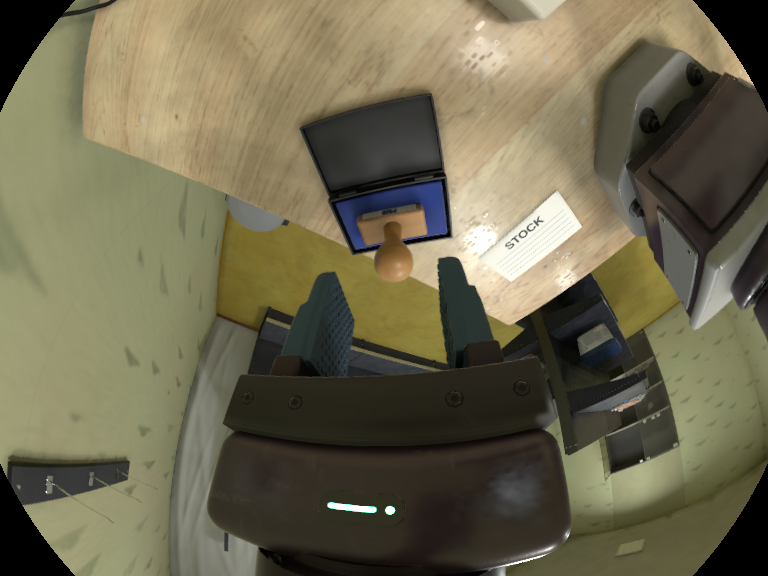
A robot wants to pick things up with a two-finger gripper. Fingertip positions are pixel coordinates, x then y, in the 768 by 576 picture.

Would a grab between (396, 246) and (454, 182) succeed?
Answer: No

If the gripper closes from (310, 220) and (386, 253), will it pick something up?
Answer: No

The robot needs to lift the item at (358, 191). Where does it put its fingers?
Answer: [[369, 266], [430, 250]]

